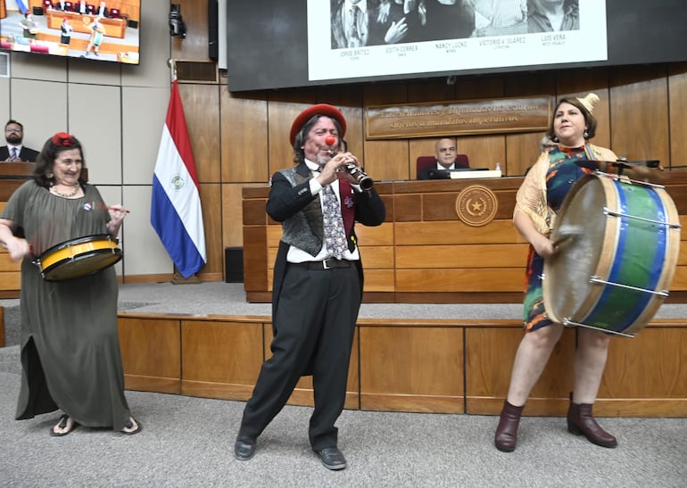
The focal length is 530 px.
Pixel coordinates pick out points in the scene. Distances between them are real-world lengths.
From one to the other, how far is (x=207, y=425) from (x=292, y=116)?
13.7 ft

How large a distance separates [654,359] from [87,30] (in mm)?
5734

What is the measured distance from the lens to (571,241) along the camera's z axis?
1.82m

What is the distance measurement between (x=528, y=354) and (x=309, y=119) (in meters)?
1.25

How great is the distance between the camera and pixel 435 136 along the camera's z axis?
5.79 m

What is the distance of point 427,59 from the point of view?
5324 mm

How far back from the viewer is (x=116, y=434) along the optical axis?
2381 millimetres

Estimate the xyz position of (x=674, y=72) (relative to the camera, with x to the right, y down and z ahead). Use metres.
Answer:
(3.25, -1.68, 5.20)

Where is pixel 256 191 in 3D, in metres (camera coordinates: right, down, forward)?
(-0.61, -0.37, 3.75)

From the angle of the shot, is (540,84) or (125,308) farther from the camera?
(540,84)

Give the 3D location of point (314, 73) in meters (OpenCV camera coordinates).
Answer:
(-0.30, -1.77, 5.53)

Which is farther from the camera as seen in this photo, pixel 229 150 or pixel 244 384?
pixel 229 150

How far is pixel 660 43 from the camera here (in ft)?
16.2

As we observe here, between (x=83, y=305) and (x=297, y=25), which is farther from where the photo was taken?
(x=297, y=25)

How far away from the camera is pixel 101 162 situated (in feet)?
18.7

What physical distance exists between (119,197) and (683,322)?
526 cm

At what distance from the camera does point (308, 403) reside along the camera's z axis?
2.77m

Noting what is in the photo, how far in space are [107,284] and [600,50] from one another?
4.78 m

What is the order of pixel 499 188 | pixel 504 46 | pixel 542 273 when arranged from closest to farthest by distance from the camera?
pixel 542 273, pixel 499 188, pixel 504 46

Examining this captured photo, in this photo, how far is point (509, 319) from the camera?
105 inches

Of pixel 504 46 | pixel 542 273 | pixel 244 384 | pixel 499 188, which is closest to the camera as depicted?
pixel 542 273

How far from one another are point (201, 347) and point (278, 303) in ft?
3.66

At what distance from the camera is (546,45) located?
5.11 m
